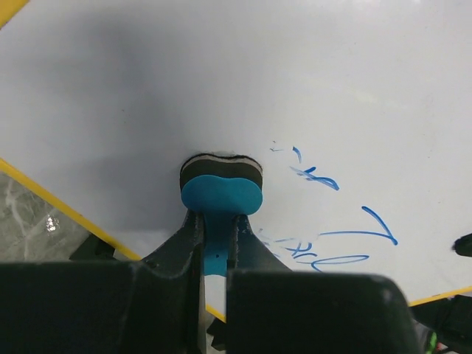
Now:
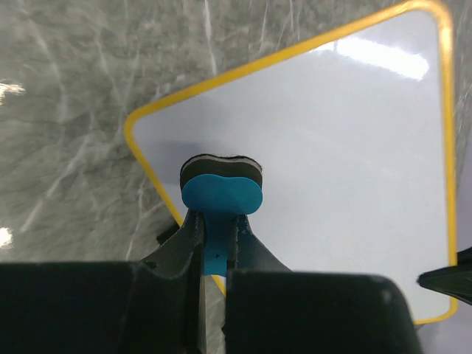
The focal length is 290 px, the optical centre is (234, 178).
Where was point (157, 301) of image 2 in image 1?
on the gripper
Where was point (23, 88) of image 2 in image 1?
out of view
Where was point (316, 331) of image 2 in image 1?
on the gripper
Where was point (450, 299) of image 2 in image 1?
out of view
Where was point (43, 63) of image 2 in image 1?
out of view
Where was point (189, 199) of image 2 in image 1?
on the gripper
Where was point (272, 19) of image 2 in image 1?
out of view
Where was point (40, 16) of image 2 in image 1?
out of view
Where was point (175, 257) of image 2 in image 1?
on the gripper
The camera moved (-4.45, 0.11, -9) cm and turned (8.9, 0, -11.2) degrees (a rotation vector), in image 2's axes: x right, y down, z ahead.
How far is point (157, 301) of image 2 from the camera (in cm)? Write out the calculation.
Match in image 1: it moves with the camera, so can't triangulate
Depth by eye ≈ 4.4 cm
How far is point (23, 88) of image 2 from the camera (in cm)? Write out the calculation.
Match in image 1: out of view, so can't triangulate
Depth by eye ≈ 18.5 cm
